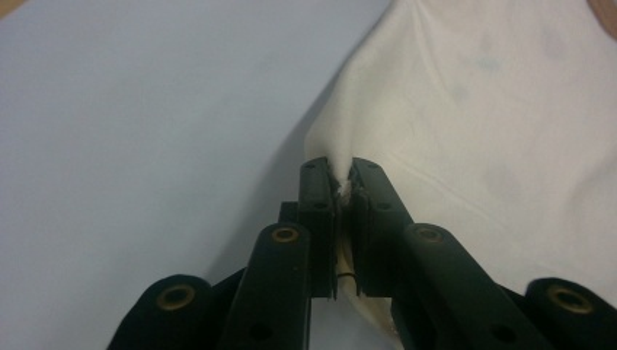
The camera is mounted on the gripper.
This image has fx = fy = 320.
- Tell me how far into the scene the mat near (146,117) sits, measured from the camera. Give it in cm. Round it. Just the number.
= 18
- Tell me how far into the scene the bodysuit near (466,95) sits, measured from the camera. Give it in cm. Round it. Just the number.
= 18
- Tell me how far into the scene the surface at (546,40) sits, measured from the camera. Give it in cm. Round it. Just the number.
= 20
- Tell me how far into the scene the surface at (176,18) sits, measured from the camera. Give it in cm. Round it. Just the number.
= 21
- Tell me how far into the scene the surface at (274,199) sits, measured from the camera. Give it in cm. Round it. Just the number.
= 16
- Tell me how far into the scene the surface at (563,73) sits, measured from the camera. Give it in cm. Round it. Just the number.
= 19
